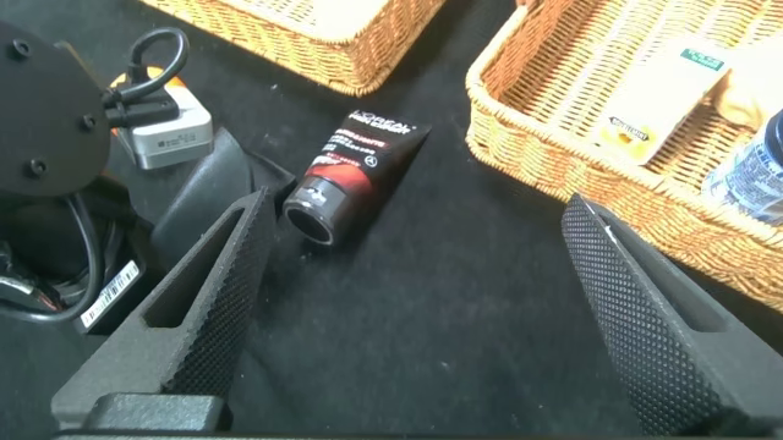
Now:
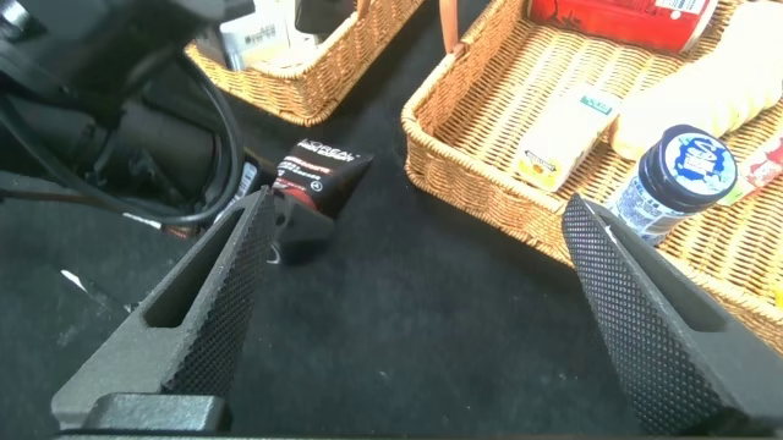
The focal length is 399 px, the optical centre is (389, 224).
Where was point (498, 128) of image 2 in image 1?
[573, 93]
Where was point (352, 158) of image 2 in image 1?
[408, 130]
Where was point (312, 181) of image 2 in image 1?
[366, 156]
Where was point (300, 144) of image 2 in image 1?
[351, 116]
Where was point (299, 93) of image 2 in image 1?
[350, 60]
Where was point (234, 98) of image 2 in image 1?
[281, 69]
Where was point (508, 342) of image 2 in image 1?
[586, 336]
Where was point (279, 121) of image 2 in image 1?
[328, 92]
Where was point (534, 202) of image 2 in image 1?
[626, 177]
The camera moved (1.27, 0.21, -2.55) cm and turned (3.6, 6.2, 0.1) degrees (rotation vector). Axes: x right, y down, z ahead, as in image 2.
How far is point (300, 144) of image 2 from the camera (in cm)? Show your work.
In image 1: (351, 116)
Lens distortion: small
Corrected for the turn = (351, 116) rotated by (-3.6, -6.2, -0.1) degrees = (308, 141)
Shift in x = 308 - 300 = 8 px, too small to triangulate
Estimated depth ≈ 36.5 cm
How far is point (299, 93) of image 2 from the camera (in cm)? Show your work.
In image 1: (350, 60)
Lens distortion: small
Corrected for the turn = (350, 60) rotated by (-3.6, -6.2, -0.1) degrees = (307, 86)
Shift in x = 307 - 299 = 8 px, too small to triangulate
Estimated depth ≈ 34.9 cm
